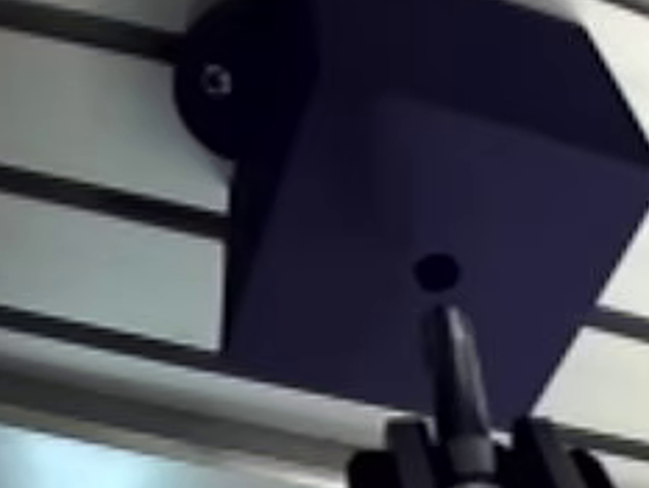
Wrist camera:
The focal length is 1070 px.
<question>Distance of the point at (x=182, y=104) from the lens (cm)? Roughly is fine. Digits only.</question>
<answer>26</answer>
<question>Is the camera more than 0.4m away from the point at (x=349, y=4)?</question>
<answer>no</answer>
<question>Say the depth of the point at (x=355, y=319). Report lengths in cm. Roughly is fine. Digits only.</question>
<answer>23</answer>
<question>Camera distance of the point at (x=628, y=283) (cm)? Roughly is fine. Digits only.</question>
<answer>31</answer>
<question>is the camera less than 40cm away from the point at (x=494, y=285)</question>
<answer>yes</answer>
